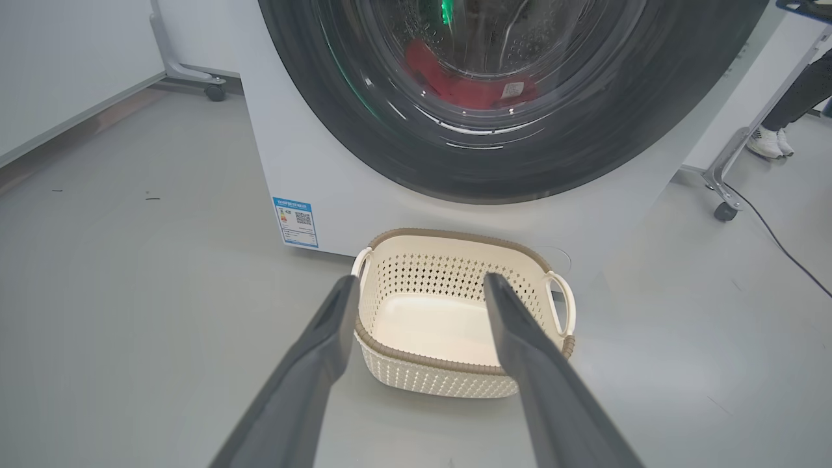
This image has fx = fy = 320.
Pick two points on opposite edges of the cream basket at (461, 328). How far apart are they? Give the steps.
Physical size ≈ 19.8 cm
Endpoints: (457, 397), (468, 234)
Size in the image = sqrt((468 - 457)^2 + (397 - 234)^2) = 163 px
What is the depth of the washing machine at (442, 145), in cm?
35.2
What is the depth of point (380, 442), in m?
0.354
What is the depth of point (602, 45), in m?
0.292
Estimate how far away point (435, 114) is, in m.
0.338
